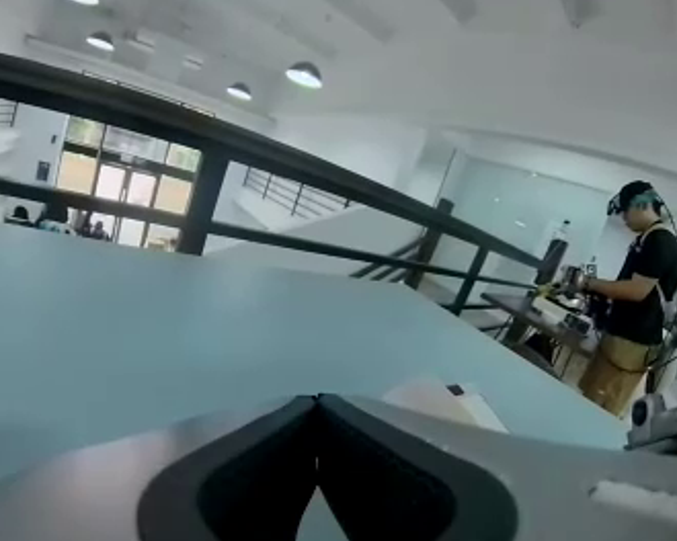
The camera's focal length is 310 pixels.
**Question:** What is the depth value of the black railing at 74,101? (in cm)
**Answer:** 41 cm

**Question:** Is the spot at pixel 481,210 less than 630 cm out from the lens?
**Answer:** Yes

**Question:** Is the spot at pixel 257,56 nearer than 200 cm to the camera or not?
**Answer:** No

